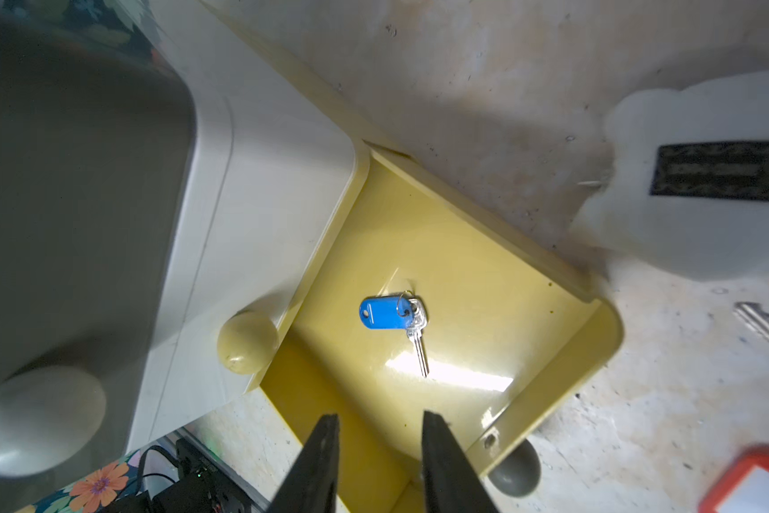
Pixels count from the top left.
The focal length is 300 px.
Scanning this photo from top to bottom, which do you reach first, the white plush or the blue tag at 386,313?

the white plush

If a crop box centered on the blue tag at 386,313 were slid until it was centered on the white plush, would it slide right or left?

right

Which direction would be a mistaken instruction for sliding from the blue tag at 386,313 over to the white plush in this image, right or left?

left

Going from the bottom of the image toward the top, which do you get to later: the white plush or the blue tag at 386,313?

the white plush

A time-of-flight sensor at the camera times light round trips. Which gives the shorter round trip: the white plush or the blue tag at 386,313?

the white plush

